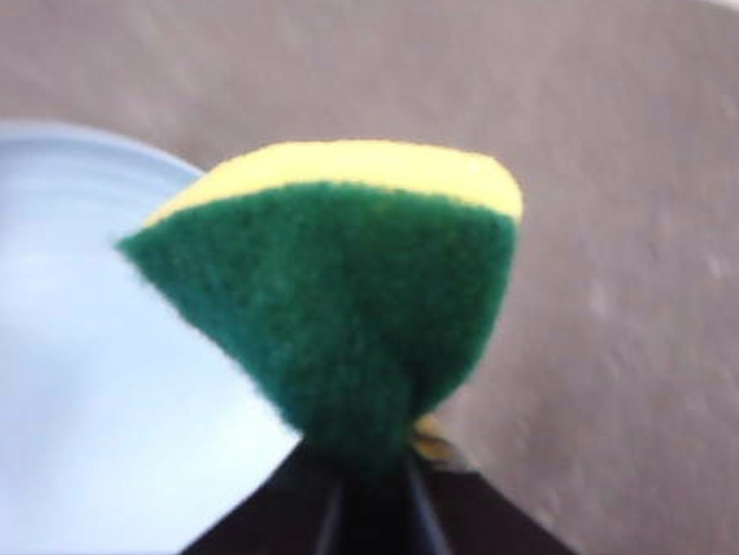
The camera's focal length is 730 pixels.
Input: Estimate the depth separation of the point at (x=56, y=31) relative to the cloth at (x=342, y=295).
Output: 43.2 centimetres
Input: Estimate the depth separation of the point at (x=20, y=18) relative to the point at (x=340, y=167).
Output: 42.6 centimetres
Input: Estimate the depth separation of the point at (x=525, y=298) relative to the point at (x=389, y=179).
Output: 34.2 centimetres
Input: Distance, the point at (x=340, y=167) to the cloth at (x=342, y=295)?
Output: 2.1 centimetres
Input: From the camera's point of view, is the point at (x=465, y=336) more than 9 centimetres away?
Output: Yes
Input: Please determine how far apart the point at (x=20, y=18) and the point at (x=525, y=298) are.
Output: 41.2 centimetres
